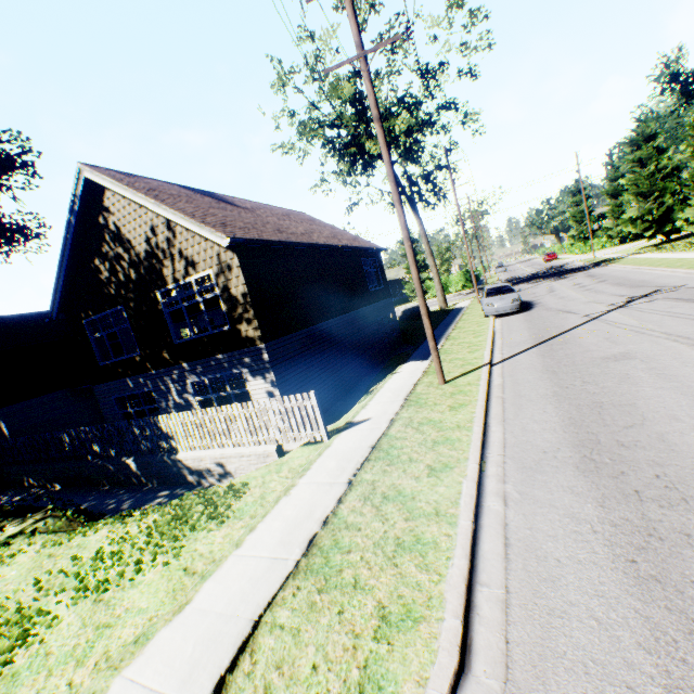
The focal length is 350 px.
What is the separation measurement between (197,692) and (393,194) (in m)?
9.84

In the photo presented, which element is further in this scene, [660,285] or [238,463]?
[660,285]

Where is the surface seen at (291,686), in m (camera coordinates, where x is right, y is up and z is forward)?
(-0.48, -2.94, 3.00)

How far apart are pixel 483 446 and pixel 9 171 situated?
31.9 metres

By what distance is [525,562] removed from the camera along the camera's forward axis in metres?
3.70

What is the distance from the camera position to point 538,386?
8.23 m

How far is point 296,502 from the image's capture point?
5918 millimetres

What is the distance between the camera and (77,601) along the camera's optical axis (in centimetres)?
501

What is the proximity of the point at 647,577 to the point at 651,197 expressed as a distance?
4296cm

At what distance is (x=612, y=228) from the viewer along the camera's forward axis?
52.5 metres

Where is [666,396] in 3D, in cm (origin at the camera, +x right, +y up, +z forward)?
(569, -88, 619)

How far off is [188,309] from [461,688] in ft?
91.8

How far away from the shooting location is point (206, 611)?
411 centimetres

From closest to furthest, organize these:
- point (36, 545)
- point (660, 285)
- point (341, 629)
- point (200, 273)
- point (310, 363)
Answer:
1. point (341, 629)
2. point (36, 545)
3. point (200, 273)
4. point (310, 363)
5. point (660, 285)

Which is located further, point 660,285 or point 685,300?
point 660,285

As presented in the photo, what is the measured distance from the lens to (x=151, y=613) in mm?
4453

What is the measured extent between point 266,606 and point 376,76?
28.7 meters

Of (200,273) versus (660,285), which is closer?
(200,273)

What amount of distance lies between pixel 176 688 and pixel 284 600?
1173 millimetres

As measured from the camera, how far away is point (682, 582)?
306 cm

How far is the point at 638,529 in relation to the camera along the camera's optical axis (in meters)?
3.71

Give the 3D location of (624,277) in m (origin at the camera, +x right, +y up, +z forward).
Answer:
(16.84, 4.25, 21.09)

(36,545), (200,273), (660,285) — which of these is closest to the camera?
(36,545)
